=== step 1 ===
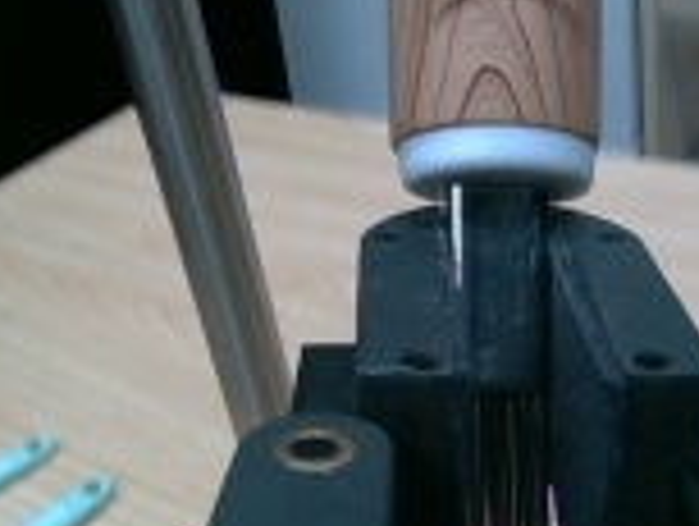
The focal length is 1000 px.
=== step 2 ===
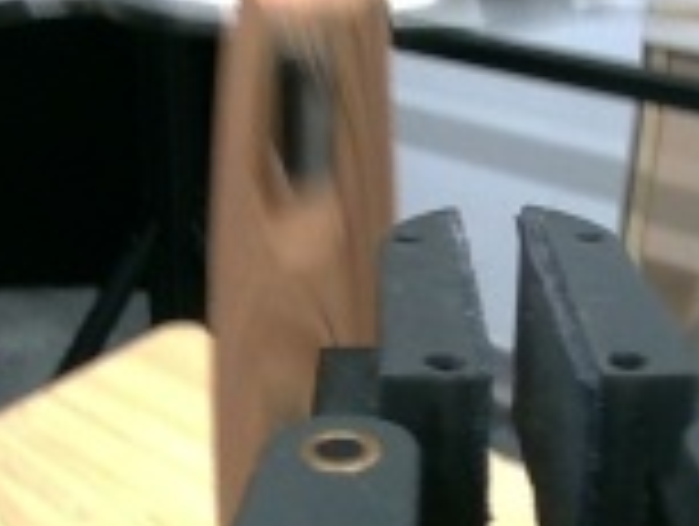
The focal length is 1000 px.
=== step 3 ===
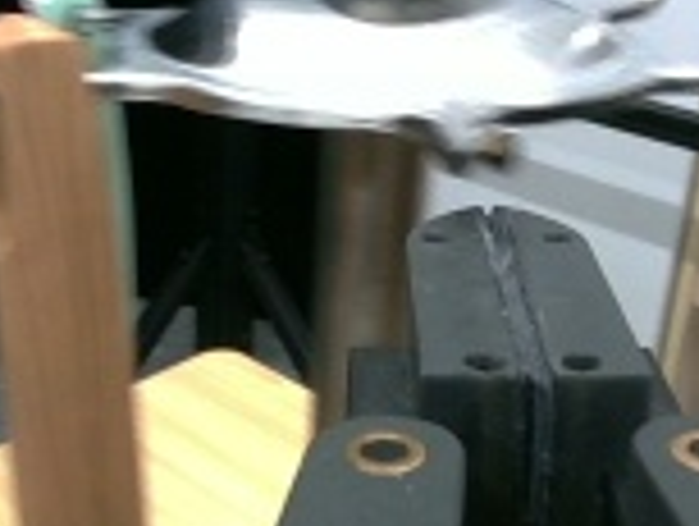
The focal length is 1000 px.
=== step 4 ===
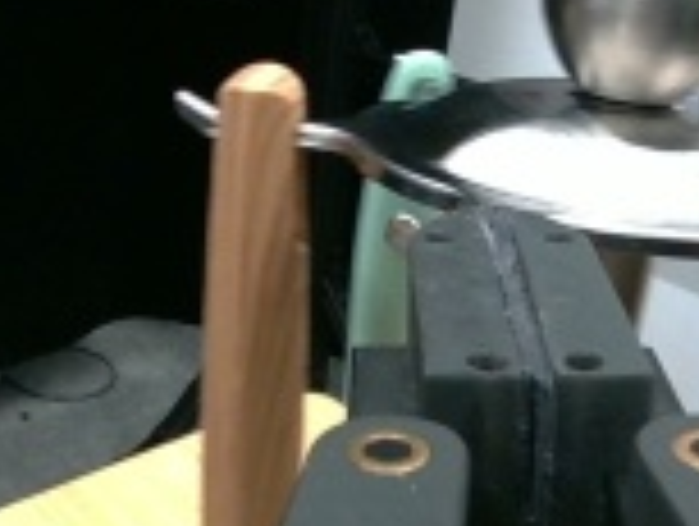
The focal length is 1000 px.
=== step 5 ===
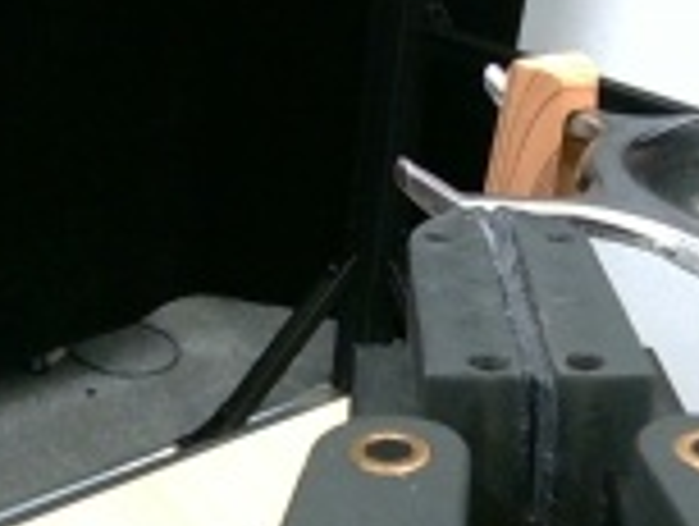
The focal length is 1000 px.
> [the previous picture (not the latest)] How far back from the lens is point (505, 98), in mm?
The distance between the lens and point (505, 98) is 159mm.
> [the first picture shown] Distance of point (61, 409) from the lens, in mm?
Point (61, 409) has a depth from the camera of 481mm.
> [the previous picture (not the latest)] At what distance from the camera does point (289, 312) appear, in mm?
The depth of point (289, 312) is 169mm.
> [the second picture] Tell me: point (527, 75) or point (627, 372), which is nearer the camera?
Between point (627, 372) and point (527, 75), the nearer to the camera turns out to be point (627, 372).
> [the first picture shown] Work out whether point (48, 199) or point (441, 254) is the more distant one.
Of point (48, 199) and point (441, 254), the one farther from the camera is point (48, 199).
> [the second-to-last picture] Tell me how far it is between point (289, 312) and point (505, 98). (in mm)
Point (289, 312) and point (505, 98) sit about 51mm from each other.
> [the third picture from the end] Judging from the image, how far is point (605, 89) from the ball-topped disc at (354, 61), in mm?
Measured point to point, point (605, 89) and the ball-topped disc at (354, 61) are 34mm apart.
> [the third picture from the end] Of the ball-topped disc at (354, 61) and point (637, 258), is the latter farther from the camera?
Yep.
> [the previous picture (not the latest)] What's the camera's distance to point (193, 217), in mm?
Seen from the camera, point (193, 217) lies at a depth of 1895mm.
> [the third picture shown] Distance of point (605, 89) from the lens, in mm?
Along the camera's viewing axis, point (605, 89) is 131mm out.
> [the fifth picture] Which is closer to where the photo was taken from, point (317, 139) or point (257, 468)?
From the camera's viewpoint, the closer of point (317, 139) and point (257, 468) is point (257, 468).
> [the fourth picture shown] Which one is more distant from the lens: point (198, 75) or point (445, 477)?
Of point (198, 75) and point (445, 477), the more distant from the viewpoint is point (198, 75).
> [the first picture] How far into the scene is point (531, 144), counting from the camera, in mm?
Relative to the camera, point (531, 144) sits at a depth of 105mm.
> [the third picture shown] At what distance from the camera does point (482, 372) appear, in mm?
Point (482, 372) is at a depth of 80mm.
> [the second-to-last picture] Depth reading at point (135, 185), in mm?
Point (135, 185) appears at a camera distance of 1776mm.
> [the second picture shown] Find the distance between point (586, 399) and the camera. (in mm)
From the lens, point (586, 399) is about 77mm away.
